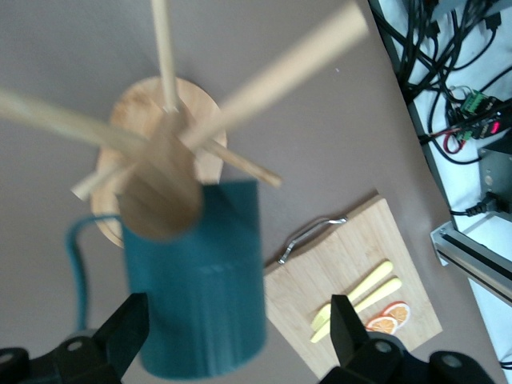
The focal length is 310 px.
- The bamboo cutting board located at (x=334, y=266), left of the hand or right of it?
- Right, no doubt.
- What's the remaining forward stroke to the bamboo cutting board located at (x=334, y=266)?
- Still 29.4 centimetres.
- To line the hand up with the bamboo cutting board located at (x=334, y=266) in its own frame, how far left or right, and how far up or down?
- Move the gripper 12.4 centimetres to the right and 6.9 centimetres down.
